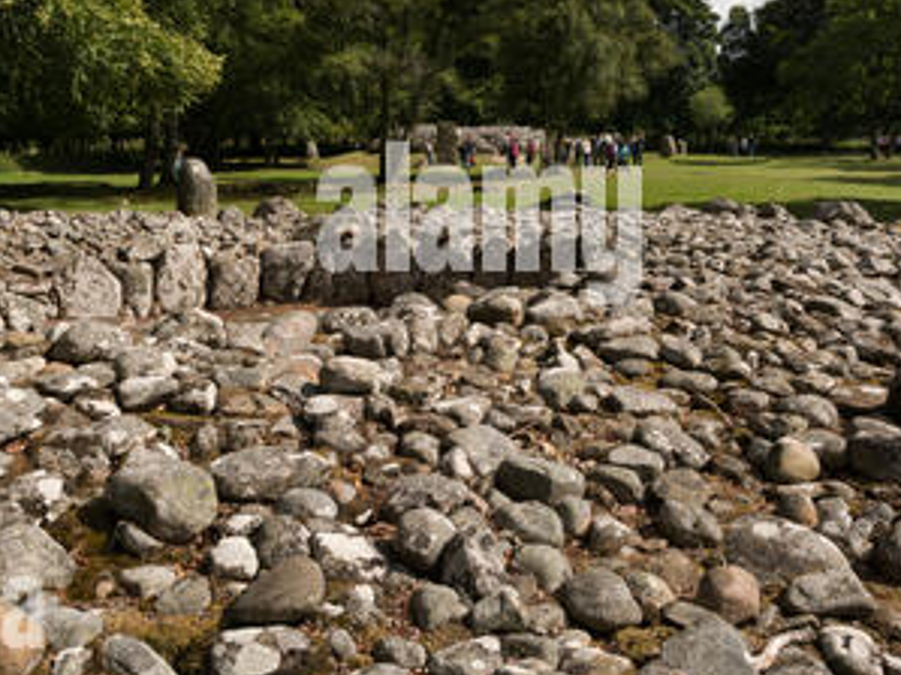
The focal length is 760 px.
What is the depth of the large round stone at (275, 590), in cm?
300.0
